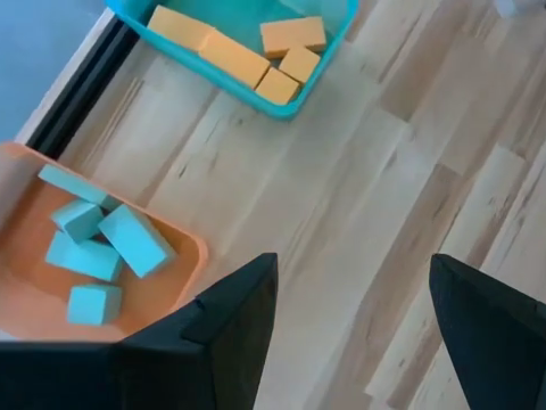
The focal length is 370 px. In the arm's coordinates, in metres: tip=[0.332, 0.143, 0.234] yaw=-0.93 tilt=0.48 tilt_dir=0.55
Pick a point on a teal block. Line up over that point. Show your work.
Teal block: at (94, 300)
Spot straight below the gripper: (326, 261)
Error right in the image ≈ -0.199 m
Error up in the image ≈ -0.033 m
Image right, in the arm's axes = (cos(yaw), sin(yaw)) = (cos(-0.93), sin(-0.93)) = (0.598, -0.802)
Image up, in the arm's axes = (-sin(yaw), cos(yaw)) = (0.802, 0.598)
Move = error right × image right + error up × image up = -0.199 × (0.598, -0.802) + (-0.033) × (0.802, 0.598) = (-0.145, 0.140) m
Target = tip + move = (0.332, 0.143) + (-0.145, 0.140) = (0.187, 0.283) m
Length of the move = √((-0.145)² + 0.140²) = 0.202 m
Lined up to begin with (within 0.02 m)? 0.202 ≥ 0.02, so no
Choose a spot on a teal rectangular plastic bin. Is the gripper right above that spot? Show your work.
Teal rectangular plastic bin: at (237, 23)
Spot straight below the gripper: (326, 261)
Error right in the image ≈ -0.091 m
Error up in the image ≈ 0.236 m
Image right, in the arm's axes = (cos(yaw), sin(yaw)) = (cos(-0.93), sin(-0.93)) = (0.598, -0.802)
Image up, in the arm's axes = (-sin(yaw), cos(yaw)) = (0.802, 0.598)
Move = error right × image right + error up × image up = -0.091 × (0.598, -0.802) + 0.236 × (0.802, 0.598) = (0.135, 0.214) m
Target = tip + move = (0.332, 0.143) + (0.135, 0.214) = (0.467, 0.357) m
Length of the move = √(0.135² + 0.214²) = 0.253 m
Lined up (within 0.02 m)? 0.253 ≥ 0.02, so no
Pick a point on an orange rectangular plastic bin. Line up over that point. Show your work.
Orange rectangular plastic bin: at (14, 288)
Spot straight below the gripper: (326, 261)
Error right in the image ≈ -0.281 m
Error up in the image ≈ -0.024 m
Image right, in the arm's axes = (cos(yaw), sin(yaw)) = (cos(-0.93), sin(-0.93)) = (0.598, -0.802)
Image up, in the arm's axes = (-sin(yaw), cos(yaw)) = (0.802, 0.598)
Move = error right × image right + error up × image up = -0.281 × (0.598, -0.802) + (-0.024) × (0.802, 0.598) = (-0.187, 0.211) m
Target = tip + move = (0.332, 0.143) + (-0.187, 0.211) = (0.145, 0.354) m
Length of the move = √((-0.187)² + 0.211²) = 0.282 m
Lined up to begin with (within 0.02 m)? 0.282 ≥ 0.02, so no
